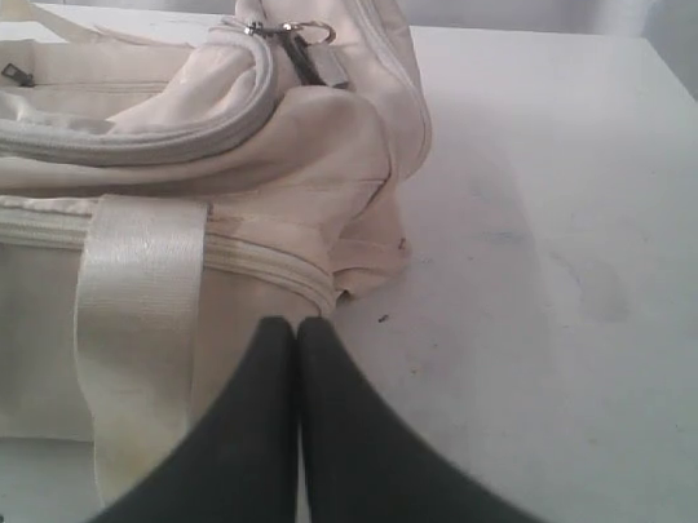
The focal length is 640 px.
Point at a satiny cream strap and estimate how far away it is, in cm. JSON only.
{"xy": [138, 283], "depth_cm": 20.1}
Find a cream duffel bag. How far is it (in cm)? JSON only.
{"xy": [98, 200], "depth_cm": 22.6}
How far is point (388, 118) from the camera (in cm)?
26.2
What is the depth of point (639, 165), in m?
0.470
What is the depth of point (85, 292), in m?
0.200
